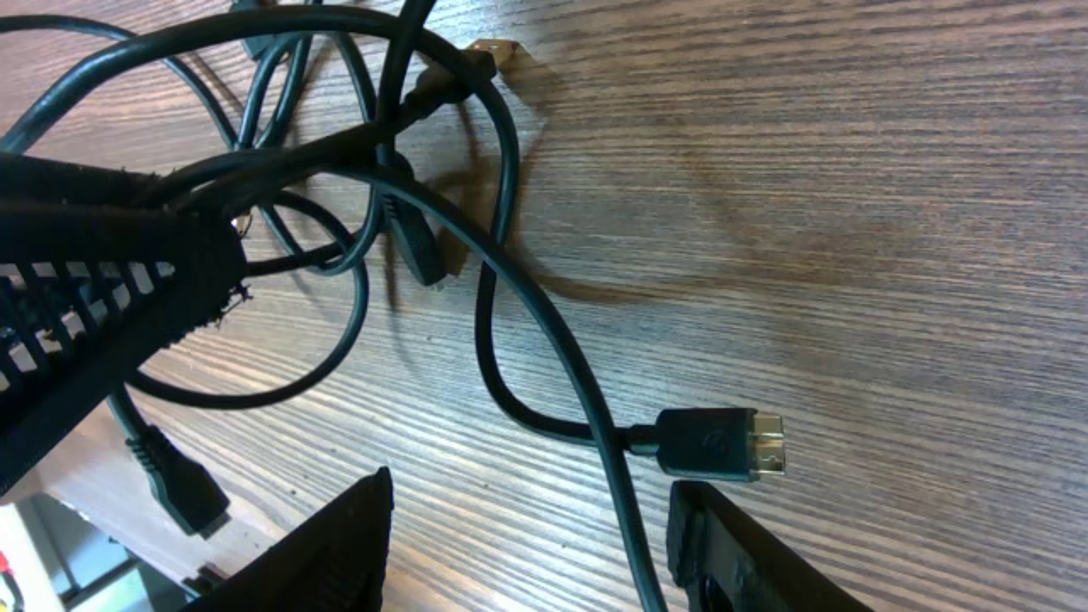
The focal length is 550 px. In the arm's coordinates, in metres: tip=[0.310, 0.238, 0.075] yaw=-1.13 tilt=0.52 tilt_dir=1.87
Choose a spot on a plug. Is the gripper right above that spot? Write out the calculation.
Plug: pixel (711, 442)
Going straight down, the gripper lands at: (683, 333)
Gap right in the picture ≈ 0.020 m
Gap up in the picture ≈ -0.004 m
Picture right, in the arm's axes = (cos(yaw), sin(yaw)) = (cos(-1.13), sin(-1.13)) = (0.427, -0.904)
Picture up, in the arm's axes = (-sin(yaw), cos(yaw)) = (0.904, 0.427)
Move = gap right × picture right + gap up × picture up = 0.020 × (0.427, -0.904) + (-0.004) × (0.904, 0.427) = (0.005, -0.020) m
New position = tip + move = (0.310, 0.238) + (0.005, -0.020) = (0.315, 0.218) m
Distance to move = √(0.005² + (-0.020)²) = 0.021 m
Lined up (within 0.02 m)? 0.021 ≥ 0.02, so no
